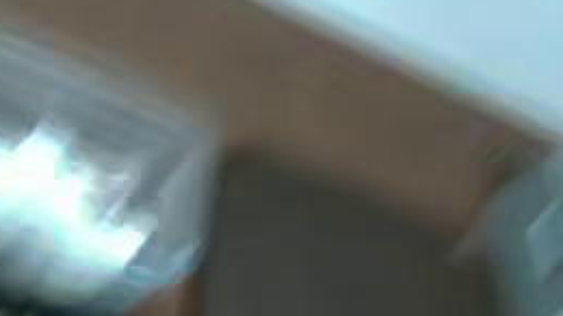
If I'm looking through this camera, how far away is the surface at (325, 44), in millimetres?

789mm

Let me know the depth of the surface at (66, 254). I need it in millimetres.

393mm

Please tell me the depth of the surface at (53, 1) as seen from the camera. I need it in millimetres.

615mm

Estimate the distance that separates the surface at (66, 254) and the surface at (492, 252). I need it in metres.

0.450m

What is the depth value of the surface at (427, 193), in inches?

28.8in

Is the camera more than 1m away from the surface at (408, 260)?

no

